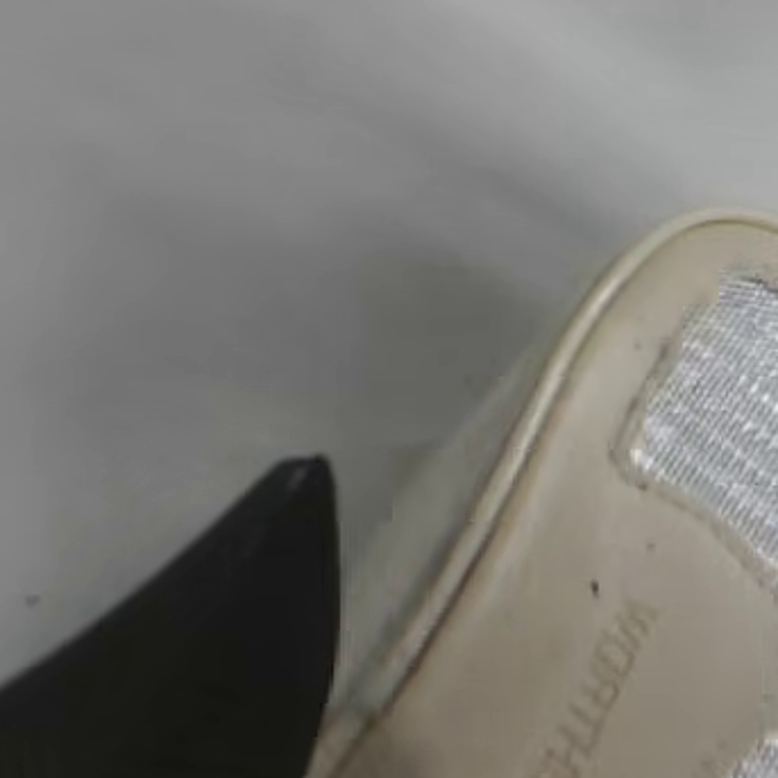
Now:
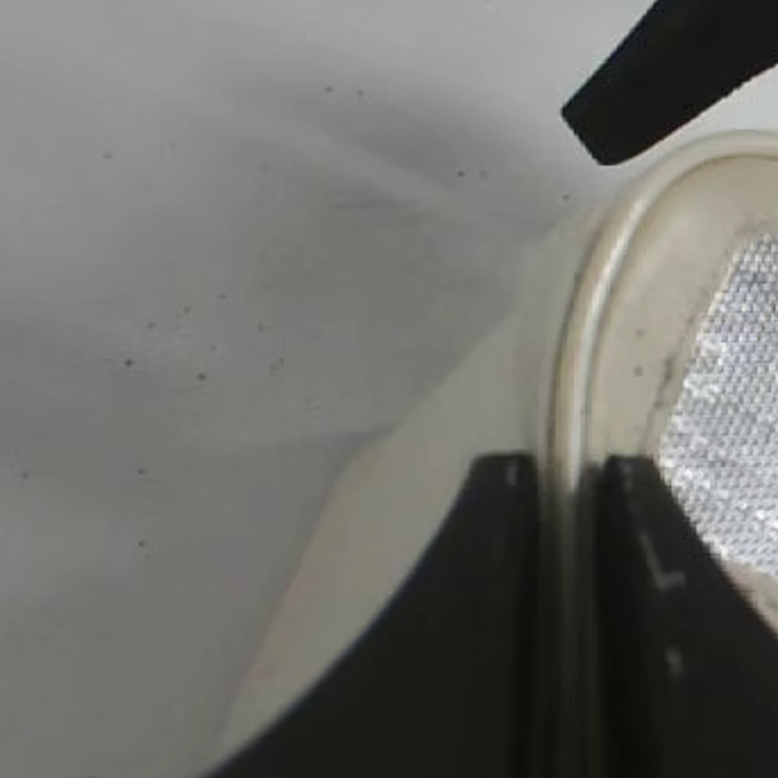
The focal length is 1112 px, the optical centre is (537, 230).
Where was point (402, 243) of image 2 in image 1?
[463, 285]
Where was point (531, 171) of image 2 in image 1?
[576, 236]
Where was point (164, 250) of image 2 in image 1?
[279, 275]
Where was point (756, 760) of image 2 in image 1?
on the gripper
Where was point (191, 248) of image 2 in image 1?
[300, 275]
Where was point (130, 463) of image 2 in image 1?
[237, 431]
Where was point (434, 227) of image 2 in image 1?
[490, 275]
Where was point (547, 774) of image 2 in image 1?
moved
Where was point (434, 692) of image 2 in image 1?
on the gripper
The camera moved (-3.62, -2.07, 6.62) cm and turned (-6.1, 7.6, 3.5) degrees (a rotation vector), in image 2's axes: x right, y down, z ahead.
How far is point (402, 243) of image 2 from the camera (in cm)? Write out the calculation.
Match in image 1: (463, 285)
Lens distortion: small
With the camera's turn undone = (463, 285) rotated by (6.1, -7.6, -3.5) degrees = (312, 175)
Disparity in x = 312 - 402 = -90 px
Pixels from centre = 312 - 537 = -225 px
Depth = (focal length * move right - pixels from centre * move ahead) / disparity = (1112 * (-3.62) - (-225) * 6.62) / (-90) = (-4025.44 - (-1489.5)) / (-90) = -2535.94 / (-90) = 28.2 cm
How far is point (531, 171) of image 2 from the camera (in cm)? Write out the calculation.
Match in image 1: (576, 236)
Lens distortion: small
With the camera's turn undone = (576, 236) rotated by (6.1, -7.6, -3.5) degrees = (425, 119)
Disparity in x = 425 - 531 = -106 px
Pixels from centre = 425 - 537 = -112 px
Depth = (focal length * move right - pixels from centre * move ahead) / disparity = (1112 * (-3.62) - (-112) * 6.62) / (-106) = (-4025.44 - (-741.44)) / (-106) = -3284 / (-106) = 31.0 cm
